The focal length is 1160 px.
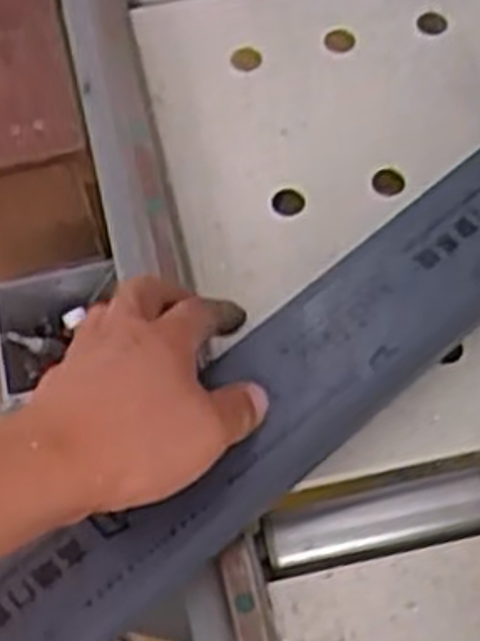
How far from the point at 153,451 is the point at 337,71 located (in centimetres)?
35.3

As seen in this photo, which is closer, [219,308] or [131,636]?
[219,308]

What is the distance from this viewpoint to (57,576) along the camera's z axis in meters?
0.527

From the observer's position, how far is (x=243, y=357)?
0.574 m

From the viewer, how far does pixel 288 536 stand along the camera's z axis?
0.578m

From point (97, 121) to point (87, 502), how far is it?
32.5cm

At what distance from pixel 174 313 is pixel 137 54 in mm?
243

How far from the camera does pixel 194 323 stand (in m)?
0.555

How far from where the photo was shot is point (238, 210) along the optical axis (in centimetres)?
68.5

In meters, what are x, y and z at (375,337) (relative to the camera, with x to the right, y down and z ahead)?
(0.068, 0.009, 0.577)

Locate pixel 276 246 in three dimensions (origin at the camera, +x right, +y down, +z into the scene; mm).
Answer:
(21, -41, 671)

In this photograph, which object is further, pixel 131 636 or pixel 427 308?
pixel 131 636

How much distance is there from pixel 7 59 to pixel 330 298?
0.399m

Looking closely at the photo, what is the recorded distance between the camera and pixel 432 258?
60.4 centimetres

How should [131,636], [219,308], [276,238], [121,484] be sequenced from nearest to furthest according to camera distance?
[121,484], [219,308], [276,238], [131,636]

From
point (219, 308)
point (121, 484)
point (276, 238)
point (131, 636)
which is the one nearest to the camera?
point (121, 484)

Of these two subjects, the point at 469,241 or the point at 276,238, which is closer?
the point at 469,241

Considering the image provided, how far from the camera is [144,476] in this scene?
0.478 meters

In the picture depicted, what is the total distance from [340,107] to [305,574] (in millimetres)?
300

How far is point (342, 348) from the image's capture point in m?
0.576

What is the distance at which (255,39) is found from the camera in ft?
2.473

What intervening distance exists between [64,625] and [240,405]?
128 millimetres

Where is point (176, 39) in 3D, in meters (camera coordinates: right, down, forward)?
(-0.040, -0.176, 0.761)
